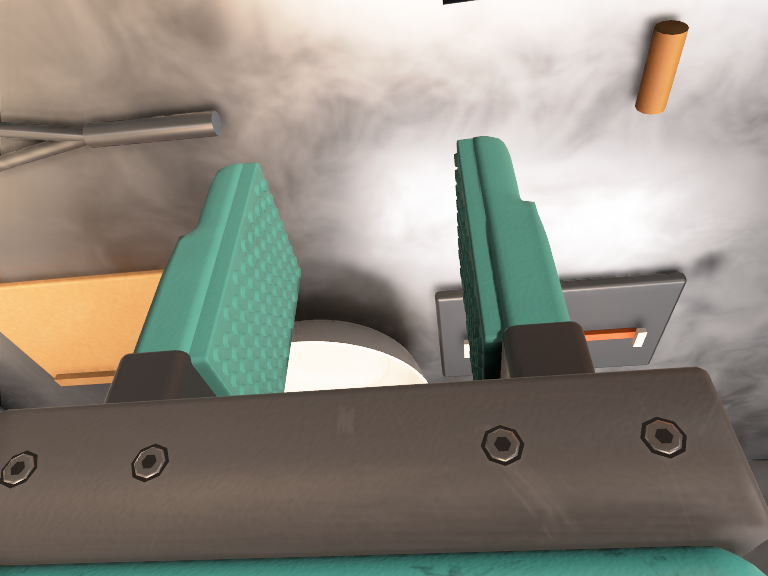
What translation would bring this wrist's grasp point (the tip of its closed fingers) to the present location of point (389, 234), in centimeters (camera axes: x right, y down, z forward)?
(0.8, -2.6, 31.1)

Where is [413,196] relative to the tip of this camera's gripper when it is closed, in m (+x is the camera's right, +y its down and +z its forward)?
(0.026, -0.052, 0.279)

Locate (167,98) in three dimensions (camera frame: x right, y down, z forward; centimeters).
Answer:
(-14.1, -12.4, 34.9)

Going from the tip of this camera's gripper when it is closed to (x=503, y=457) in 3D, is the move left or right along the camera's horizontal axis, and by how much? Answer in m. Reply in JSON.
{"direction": "right", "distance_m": 0.017}

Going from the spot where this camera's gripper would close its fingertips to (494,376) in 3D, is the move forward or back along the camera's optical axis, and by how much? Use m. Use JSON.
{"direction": "back", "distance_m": 0.042}

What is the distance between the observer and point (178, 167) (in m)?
0.39

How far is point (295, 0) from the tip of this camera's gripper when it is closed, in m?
0.23

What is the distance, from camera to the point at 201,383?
0.09 metres

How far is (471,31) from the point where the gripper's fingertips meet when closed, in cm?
23.3

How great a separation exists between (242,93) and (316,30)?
66 millimetres

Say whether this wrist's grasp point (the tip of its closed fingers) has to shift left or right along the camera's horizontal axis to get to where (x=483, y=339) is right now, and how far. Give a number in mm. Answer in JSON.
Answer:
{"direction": "right", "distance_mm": 19}

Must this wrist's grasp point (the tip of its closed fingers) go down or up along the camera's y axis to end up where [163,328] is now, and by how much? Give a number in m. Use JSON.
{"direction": "down", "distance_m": 0.025}

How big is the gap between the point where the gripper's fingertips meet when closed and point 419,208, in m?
0.29

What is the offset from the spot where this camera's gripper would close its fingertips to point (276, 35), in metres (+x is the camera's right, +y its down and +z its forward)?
(-0.060, -0.132, 0.187)

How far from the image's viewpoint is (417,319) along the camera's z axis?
52.9 cm

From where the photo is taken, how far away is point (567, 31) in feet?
1.03

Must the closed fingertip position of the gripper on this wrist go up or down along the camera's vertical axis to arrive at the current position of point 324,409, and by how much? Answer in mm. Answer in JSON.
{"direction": "down", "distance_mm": 33}

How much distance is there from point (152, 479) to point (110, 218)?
42.0 centimetres

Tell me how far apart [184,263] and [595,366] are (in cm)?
54.7

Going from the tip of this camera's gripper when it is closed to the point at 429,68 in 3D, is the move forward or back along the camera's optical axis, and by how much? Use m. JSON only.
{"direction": "forward", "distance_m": 0.201}
